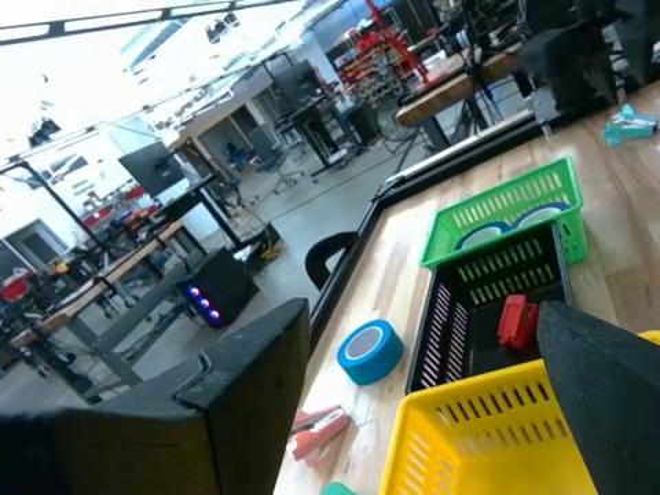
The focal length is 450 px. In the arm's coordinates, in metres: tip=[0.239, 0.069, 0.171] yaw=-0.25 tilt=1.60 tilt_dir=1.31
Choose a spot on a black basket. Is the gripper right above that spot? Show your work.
Black basket: at (514, 267)
Spot straight below the gripper: below the picture
Offset right in the picture ≈ 0.040 m
Offset up in the picture ≈ 0.263 m
Picture right, in the arm's axes = (cos(yaw), sin(yaw)) = (cos(-0.25), sin(-0.25)) = (0.969, -0.247)
Picture up, in the arm's axes = (-sin(yaw), cos(yaw)) = (0.247, 0.969)
Move = offset right × picture right + offset up × picture up = 0.040 × (0.969, -0.247) + 0.263 × (0.247, 0.969) = (0.104, 0.245) m
Target = tip + move = (0.239, 0.069) + (0.104, 0.245) = (0.343, 0.314) m
Length of the move = √(0.104² + 0.245²) = 0.266 m
Lined up (within 0.02 m)? 0.266 ≥ 0.02, so no
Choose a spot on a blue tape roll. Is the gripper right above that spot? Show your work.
Blue tape roll: at (371, 349)
Spot straight below the gripper: below the picture
Offset right in the picture ≈ -0.108 m
Offset up in the picture ≈ 0.261 m
Picture right, in the arm's axes = (cos(yaw), sin(yaw)) = (cos(-0.25), sin(-0.25)) = (0.969, -0.247)
Picture up, in the arm's axes = (-sin(yaw), cos(yaw)) = (0.247, 0.969)
Move = offset right × picture right + offset up × picture up = -0.108 × (0.969, -0.247) + 0.261 × (0.247, 0.969) = (-0.040, 0.280) m
Target = tip + move = (0.239, 0.069) + (-0.040, 0.280) = (0.199, 0.349) m
Length of the move = √((-0.040)² + 0.280²) = 0.283 m
Lined up (within 0.02 m)? 0.283 ≥ 0.02, so no
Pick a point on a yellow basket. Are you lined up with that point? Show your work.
Yellow basket: at (481, 439)
Spot straight below the gripper: below the picture
Offset right in the picture ≈ -0.035 m
Offset up in the picture ≈ 0.124 m
Picture right, in the arm's axes = (cos(yaw), sin(yaw)) = (cos(-0.25), sin(-0.25)) = (0.969, -0.247)
Picture up, in the arm's axes = (-sin(yaw), cos(yaw)) = (0.247, 0.969)
Move = offset right × picture right + offset up × picture up = -0.035 × (0.969, -0.247) + 0.124 × (0.247, 0.969) = (-0.003, 0.129) m
Target = tip + move = (0.239, 0.069) + (-0.003, 0.129) = (0.236, 0.198) m
Length of the move = √((-0.003)² + 0.129²) = 0.129 m
Lined up (within 0.02 m)? 0.129 ≥ 0.02, so no
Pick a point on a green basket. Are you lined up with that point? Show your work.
Green basket: at (545, 186)
Spot straight below the gripper: below the picture
Offset right in the picture ≈ 0.111 m
Offset up in the picture ≈ 0.354 m
Picture right, in the arm's axes = (cos(yaw), sin(yaw)) = (cos(-0.25), sin(-0.25)) = (0.969, -0.247)
Picture up, in the arm's axes = (-sin(yaw), cos(yaw)) = (0.247, 0.969)
Move = offset right × picture right + offset up × picture up = 0.111 × (0.969, -0.247) + 0.354 × (0.247, 0.969) = (0.195, 0.316) m
Target = tip + move = (0.239, 0.069) + (0.195, 0.316) = (0.434, 0.385) m
Length of the move = √(0.195² + 0.316²) = 0.371 m
Lined up (within 0.02 m)? 0.371 ≥ 0.02, so no
